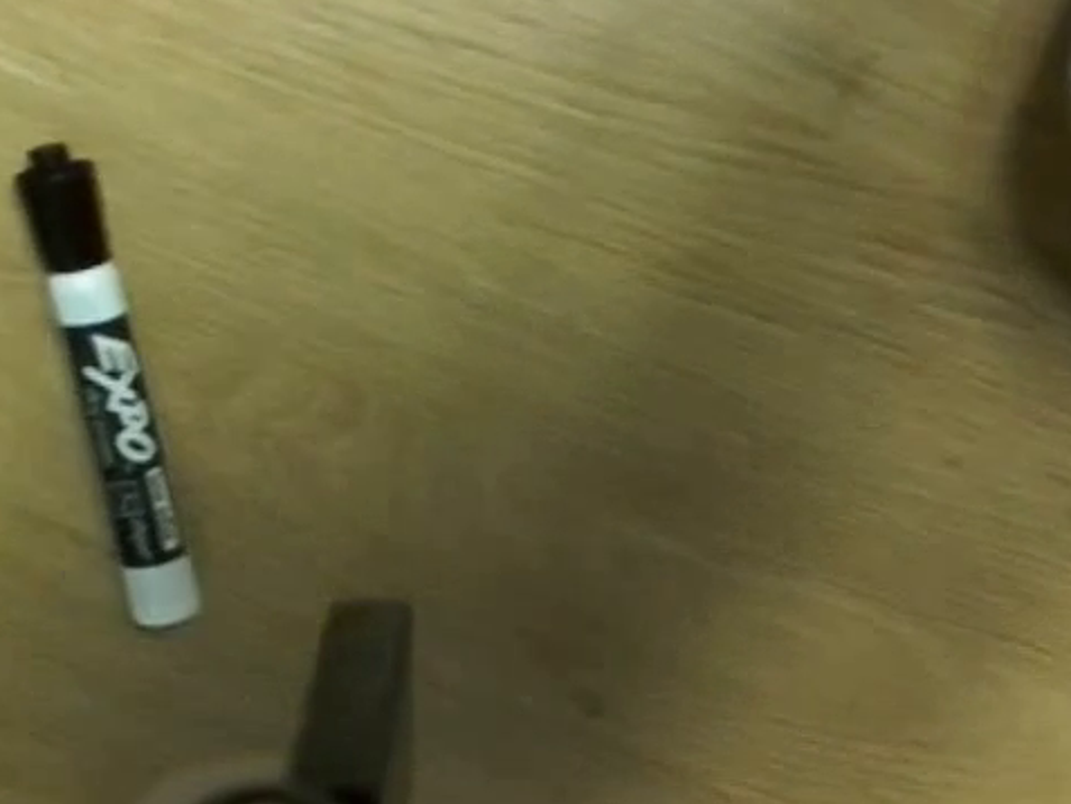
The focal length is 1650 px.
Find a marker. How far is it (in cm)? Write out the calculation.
Position in the image: (61, 205)
Edges: (46, 148), (168, 626)
Size in the image = sqrt((168 - 46)^2 + (626 - 148)^2) = 493 px
Real size: about 12.3 cm
Depth = focal length * real size / size in the image = 1650 * 12.3 / 493 = 41.2 cm
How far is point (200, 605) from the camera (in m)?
0.436
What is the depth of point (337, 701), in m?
0.137
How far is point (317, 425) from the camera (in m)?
0.417
